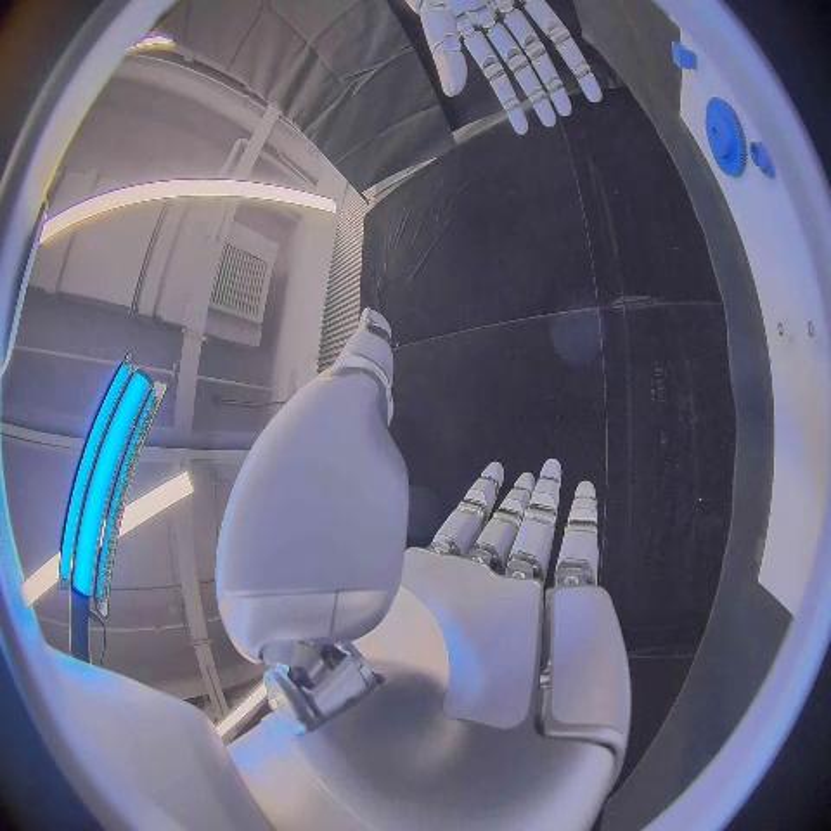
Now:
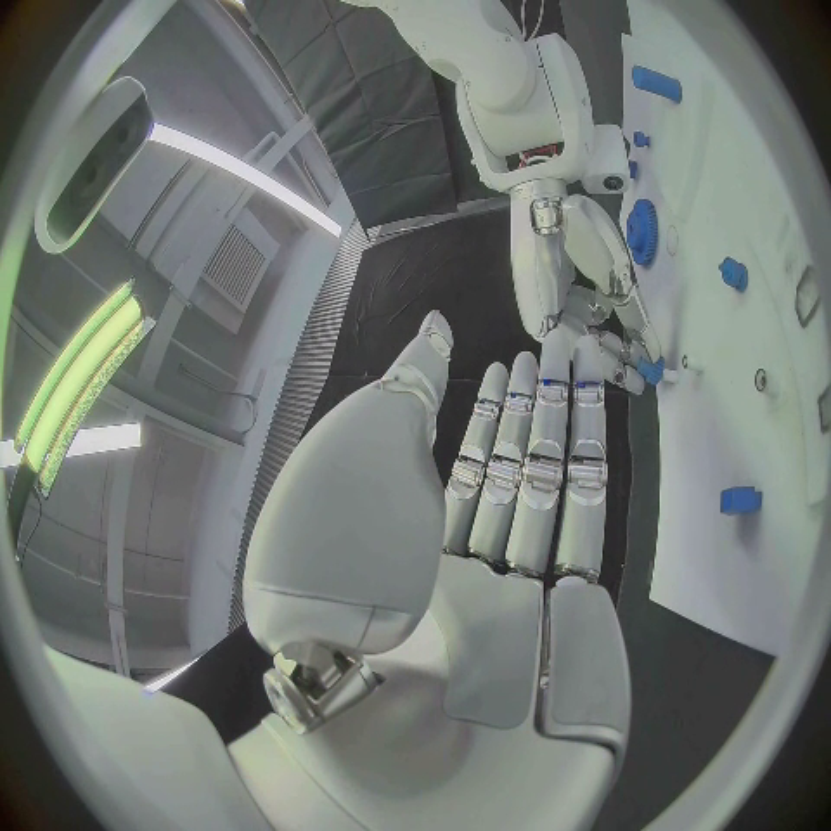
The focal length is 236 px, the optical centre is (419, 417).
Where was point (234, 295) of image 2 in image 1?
[247, 310]
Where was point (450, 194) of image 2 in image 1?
[445, 125]
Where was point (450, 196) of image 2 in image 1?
[446, 127]
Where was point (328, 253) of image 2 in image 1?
[328, 232]
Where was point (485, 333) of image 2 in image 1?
[521, 263]
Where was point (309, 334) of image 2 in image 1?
[329, 322]
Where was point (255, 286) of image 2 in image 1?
[265, 293]
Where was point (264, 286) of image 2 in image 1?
[273, 290]
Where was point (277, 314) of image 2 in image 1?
[294, 311]
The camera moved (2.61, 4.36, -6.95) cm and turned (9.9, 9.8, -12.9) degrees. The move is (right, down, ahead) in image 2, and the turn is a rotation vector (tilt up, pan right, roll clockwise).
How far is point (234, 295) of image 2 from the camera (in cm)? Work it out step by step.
In image 1: (247, 310)
Lens distortion: too large to triangulate
Depth ≈ 165.4 cm
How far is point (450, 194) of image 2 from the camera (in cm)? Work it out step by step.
In image 1: (445, 125)
Lens distortion: too large to triangulate
Depth ≈ 101.9 cm
